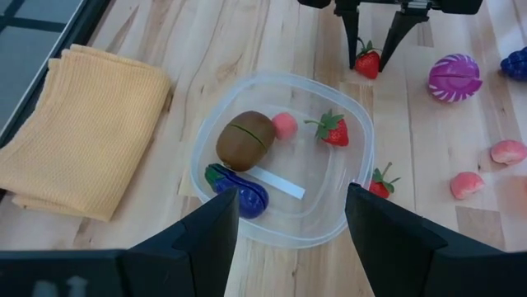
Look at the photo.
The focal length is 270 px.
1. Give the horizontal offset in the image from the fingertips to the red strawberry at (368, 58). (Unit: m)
Taken left-right from the claw, the red strawberry at (368, 58) is located 0.118m to the right.
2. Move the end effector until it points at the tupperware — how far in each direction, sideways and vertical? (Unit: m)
The end effector points straight at the tupperware after shifting 0.027m to the right and 0.108m down.
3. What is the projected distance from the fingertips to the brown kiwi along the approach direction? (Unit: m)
The axial distance from the jaws to the brown kiwi is 0.153m.
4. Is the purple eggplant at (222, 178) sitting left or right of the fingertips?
Horizontally, the purple eggplant at (222, 178) is offset from the gripper to the left.
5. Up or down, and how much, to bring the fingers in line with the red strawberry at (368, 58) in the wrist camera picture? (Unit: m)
According to the wrist camera, the red strawberry at (368, 58) sits relative to the claw's center line at 0.050m up.
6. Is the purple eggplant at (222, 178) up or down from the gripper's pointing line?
For pointing at the purple eggplant at (222, 178), the required vertical shift in the tool frame is down.
